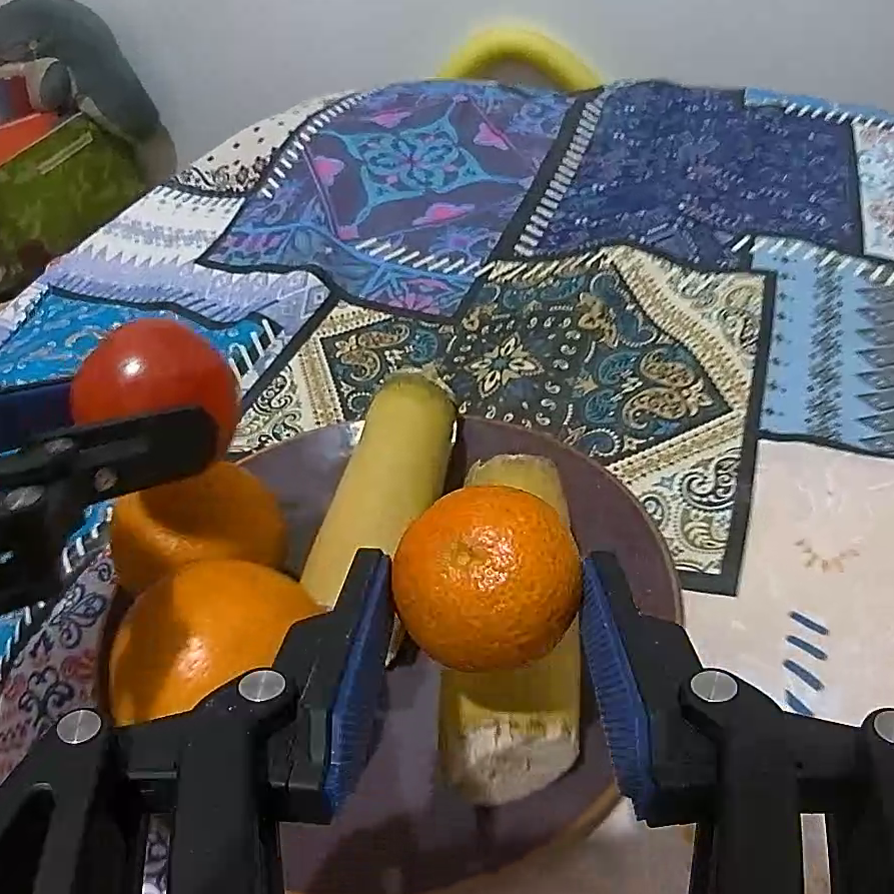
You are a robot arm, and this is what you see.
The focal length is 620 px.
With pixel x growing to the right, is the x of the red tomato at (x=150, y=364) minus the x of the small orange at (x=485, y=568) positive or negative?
negative

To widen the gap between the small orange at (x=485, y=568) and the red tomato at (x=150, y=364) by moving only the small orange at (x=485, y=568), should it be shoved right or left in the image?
right

